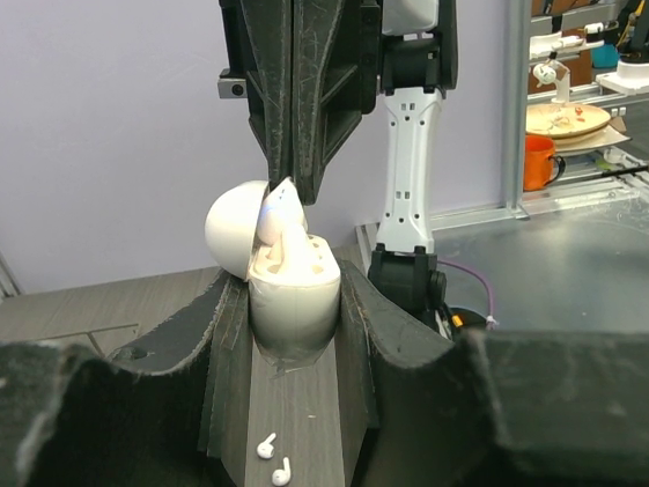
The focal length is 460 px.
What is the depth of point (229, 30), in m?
0.20
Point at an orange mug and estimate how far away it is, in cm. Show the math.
Position in the image: (540, 156)
Endpoints: (544, 137), (544, 186)
Size in the image = 186 - 137 = 49 px
Real size ≈ 9.5 cm
Distance from the camera = focal length · real size / size in the image = 460 · 9.5 / 49 = 89.2 cm
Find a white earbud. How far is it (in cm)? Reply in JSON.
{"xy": [265, 449], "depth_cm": 49.5}
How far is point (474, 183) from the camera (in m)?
0.83
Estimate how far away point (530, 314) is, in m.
0.61
